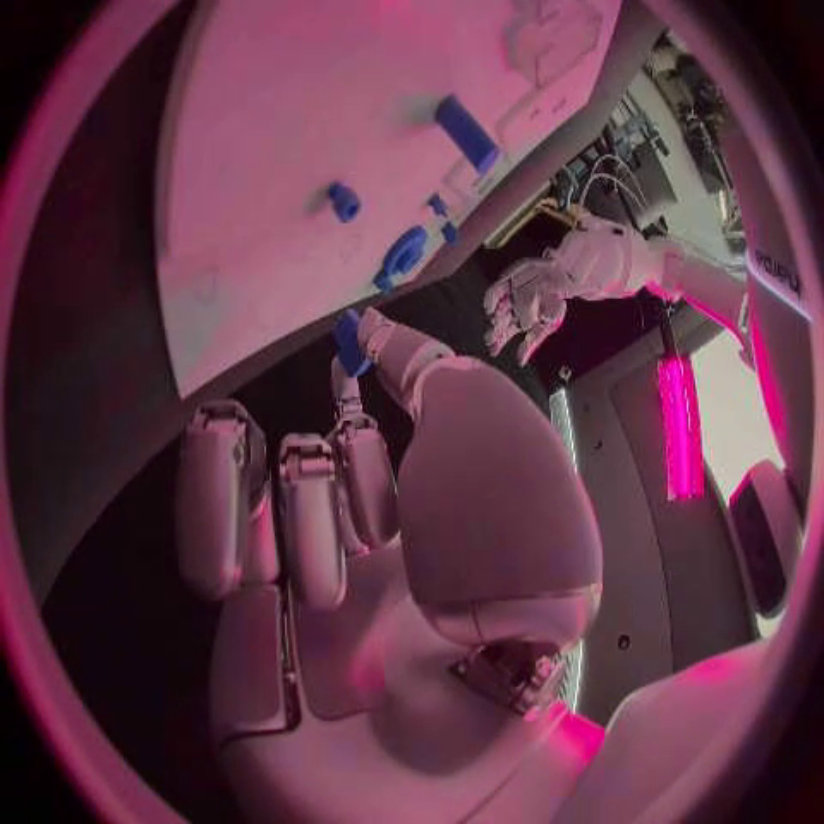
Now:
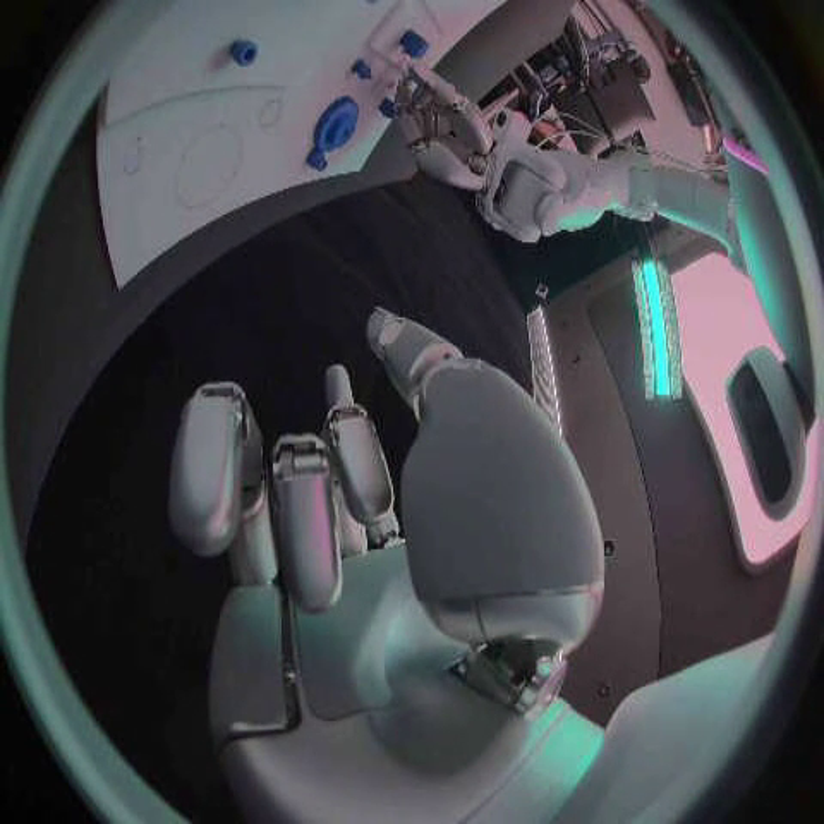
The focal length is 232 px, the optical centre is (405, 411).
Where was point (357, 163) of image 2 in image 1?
[413, 276]
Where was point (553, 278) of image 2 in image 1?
[577, 361]
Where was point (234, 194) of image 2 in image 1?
[303, 315]
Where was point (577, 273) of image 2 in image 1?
[600, 355]
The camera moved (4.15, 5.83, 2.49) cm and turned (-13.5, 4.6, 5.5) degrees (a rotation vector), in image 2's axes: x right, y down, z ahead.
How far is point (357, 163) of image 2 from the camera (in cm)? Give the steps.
Match in image 1: (413, 276)
Lens distortion: too large to triangulate
Estimated depth ≈ 30.3 cm
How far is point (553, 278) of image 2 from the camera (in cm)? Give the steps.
Match in image 1: (577, 361)
Lens distortion: too large to triangulate
Estimated depth ≈ 247.3 cm
